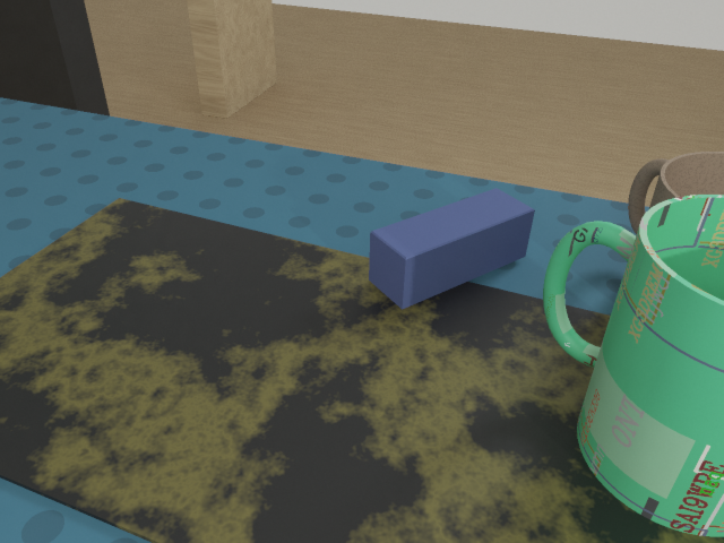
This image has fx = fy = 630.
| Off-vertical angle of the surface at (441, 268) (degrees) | 0° |
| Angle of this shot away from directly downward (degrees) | 54° |
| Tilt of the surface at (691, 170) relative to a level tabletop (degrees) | 89° |
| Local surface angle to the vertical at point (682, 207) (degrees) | 0° |
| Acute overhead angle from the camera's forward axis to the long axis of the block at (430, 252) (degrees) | 55° |
